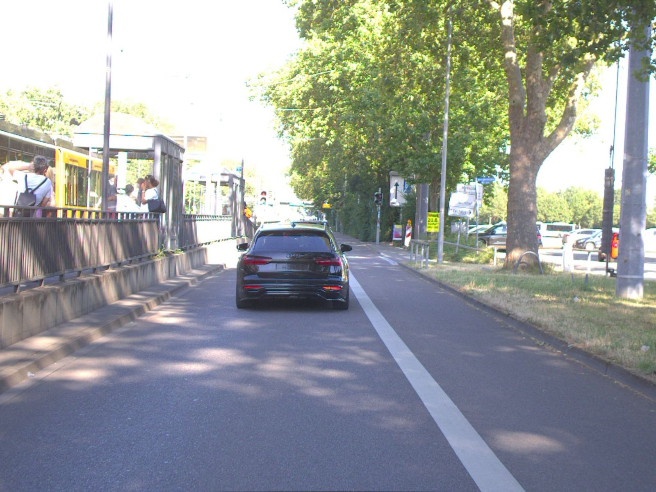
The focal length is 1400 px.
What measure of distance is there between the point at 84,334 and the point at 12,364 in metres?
3.29

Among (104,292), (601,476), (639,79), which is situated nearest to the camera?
(601,476)

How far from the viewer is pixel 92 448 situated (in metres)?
9.11

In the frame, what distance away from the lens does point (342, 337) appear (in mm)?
17641

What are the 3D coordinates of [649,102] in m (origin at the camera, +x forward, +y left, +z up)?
(26.54, -6.07, 2.69)

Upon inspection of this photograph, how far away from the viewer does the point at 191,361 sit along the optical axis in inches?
570

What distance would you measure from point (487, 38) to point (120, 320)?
3158cm

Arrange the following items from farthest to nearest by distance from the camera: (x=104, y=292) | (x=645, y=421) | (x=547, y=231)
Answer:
(x=547, y=231)
(x=104, y=292)
(x=645, y=421)

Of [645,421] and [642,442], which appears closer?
[642,442]

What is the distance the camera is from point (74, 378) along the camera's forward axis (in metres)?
12.8

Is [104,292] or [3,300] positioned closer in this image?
[3,300]

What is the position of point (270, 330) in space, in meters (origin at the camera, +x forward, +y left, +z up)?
(18.72, 0.77, -1.12)

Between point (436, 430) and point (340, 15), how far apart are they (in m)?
30.5

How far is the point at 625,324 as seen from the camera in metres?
18.6

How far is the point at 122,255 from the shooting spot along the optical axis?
22.7m

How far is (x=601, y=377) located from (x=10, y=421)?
20.0 ft

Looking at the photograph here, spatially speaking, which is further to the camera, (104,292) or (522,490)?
(104,292)

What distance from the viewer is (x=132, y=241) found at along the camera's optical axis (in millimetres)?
23760

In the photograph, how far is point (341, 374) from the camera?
13.5 meters

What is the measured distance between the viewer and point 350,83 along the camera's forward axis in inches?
3142

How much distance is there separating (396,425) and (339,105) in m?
68.5

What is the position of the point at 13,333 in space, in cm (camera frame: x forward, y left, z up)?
(1411, 316, -87)

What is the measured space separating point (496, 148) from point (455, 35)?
554 inches
